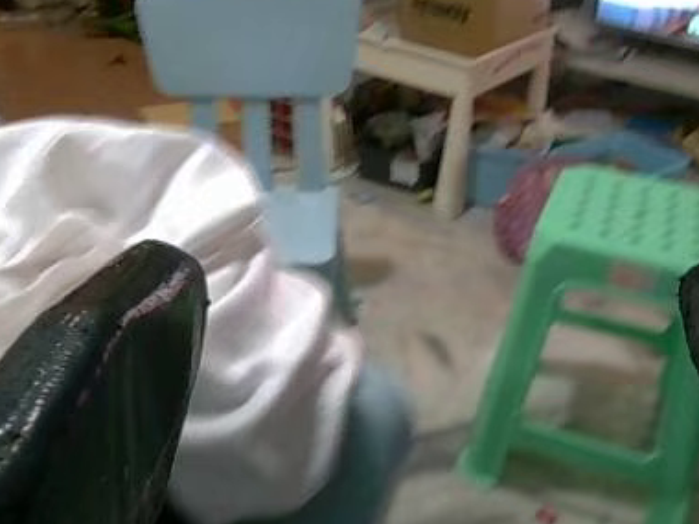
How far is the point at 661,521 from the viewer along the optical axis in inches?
40.21

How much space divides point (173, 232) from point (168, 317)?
0.939ft

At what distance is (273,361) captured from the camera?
0.338 metres

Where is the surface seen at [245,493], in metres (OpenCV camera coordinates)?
(-0.043, 0.096, 0.318)

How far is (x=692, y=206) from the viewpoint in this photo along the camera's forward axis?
100.5 cm

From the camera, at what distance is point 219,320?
342 mm

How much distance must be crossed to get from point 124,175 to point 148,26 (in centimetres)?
90.1

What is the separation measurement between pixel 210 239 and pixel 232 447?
0.103 m

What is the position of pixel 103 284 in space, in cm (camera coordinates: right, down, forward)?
(-2.7, 0.2, 8.2)

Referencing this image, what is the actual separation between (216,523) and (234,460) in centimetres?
2.9

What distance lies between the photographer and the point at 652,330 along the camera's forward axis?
1234 millimetres

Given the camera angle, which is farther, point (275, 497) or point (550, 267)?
point (550, 267)

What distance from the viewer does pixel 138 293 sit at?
8.3 centimetres

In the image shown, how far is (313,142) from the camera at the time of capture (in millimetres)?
1270

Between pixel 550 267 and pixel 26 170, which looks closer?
pixel 26 170

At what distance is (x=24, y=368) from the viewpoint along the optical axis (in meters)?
0.068

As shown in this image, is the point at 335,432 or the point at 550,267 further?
the point at 550,267

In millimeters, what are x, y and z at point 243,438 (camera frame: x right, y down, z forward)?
(-44, 73, 317)

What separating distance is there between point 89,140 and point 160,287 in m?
0.340

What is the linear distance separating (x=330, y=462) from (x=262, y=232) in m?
0.122

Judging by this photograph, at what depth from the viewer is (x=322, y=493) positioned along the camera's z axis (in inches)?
14.11
